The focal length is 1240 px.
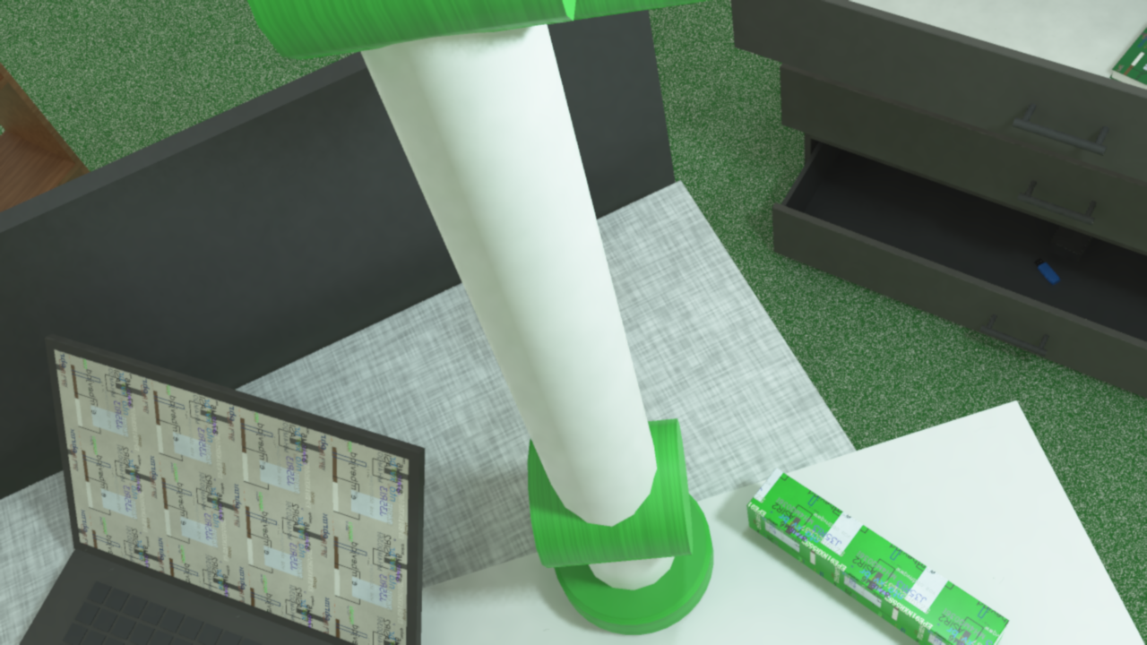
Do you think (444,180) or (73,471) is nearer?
(444,180)

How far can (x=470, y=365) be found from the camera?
44.07 inches

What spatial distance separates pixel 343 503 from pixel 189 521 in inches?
6.34

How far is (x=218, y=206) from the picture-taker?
102.3 cm

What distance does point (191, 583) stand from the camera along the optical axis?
1034 mm

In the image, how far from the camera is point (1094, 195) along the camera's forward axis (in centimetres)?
166.3

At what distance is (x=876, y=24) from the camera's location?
1439 mm

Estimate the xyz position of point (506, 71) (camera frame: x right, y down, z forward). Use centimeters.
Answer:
(-2.6, -9.6, 47.5)

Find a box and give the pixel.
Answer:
[870,567]

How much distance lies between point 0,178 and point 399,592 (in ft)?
4.488

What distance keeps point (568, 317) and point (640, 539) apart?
0.893 feet

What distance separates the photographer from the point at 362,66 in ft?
3.197

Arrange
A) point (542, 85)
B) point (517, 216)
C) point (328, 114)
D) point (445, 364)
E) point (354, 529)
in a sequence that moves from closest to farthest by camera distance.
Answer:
1. point (542, 85)
2. point (517, 216)
3. point (354, 529)
4. point (328, 114)
5. point (445, 364)

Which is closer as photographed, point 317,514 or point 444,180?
point 444,180

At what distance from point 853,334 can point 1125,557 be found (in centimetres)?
53.2

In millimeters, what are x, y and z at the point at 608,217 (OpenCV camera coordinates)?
(34, -100, 1177)

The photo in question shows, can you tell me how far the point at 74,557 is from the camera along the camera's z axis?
107.3cm

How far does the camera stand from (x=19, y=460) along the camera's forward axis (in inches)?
46.06
